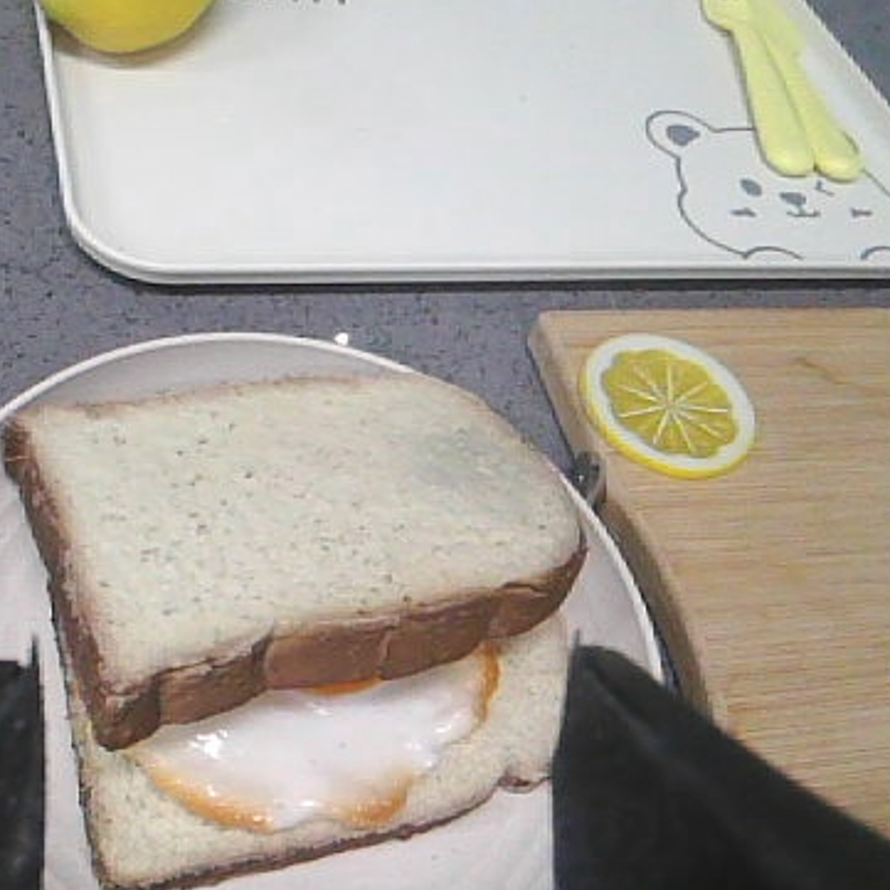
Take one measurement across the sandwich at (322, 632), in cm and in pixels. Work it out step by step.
Physical size ~ 13.1 cm
Edges: (267, 381), (369, 841)
Size in the image = sqrt((369 - 267)**2 + (841 - 381)**2) = 471 px
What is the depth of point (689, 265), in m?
0.46
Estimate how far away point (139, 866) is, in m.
0.27
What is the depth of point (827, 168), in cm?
52.5
